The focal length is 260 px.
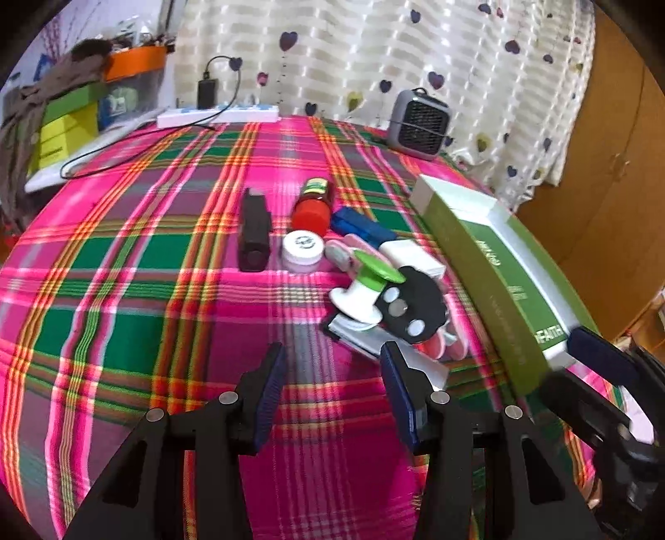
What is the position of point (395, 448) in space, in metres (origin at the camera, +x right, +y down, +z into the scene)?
(0.032, 0.082, 0.105)

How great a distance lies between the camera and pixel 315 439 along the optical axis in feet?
0.337

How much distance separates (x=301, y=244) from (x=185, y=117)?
442mm

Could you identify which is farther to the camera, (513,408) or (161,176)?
(161,176)

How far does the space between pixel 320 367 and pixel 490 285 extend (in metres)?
0.141

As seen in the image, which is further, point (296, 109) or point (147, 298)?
point (296, 109)

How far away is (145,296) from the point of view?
0.129 m

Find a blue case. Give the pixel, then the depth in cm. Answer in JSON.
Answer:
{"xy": [360, 226], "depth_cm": 19.7}

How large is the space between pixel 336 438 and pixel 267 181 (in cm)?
24.2

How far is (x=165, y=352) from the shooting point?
4.41 inches

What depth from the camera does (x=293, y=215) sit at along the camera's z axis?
0.178 meters

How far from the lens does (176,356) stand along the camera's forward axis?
113 mm

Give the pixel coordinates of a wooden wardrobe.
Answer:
(616, 145)

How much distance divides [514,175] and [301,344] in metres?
1.080

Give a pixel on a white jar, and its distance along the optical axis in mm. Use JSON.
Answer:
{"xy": [303, 252], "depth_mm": 159}

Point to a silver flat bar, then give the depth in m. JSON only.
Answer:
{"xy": [417, 360], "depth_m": 0.131}

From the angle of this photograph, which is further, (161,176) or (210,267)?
(161,176)

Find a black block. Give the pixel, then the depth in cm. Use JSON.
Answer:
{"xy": [253, 231], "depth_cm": 15.1}

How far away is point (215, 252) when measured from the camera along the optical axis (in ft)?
0.549

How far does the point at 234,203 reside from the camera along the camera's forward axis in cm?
21.1

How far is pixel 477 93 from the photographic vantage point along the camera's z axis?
22.69 inches

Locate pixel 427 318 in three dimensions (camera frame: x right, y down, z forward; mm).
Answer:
(55, 20, 138)

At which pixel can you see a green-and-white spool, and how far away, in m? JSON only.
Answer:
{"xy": [365, 287], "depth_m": 0.141}
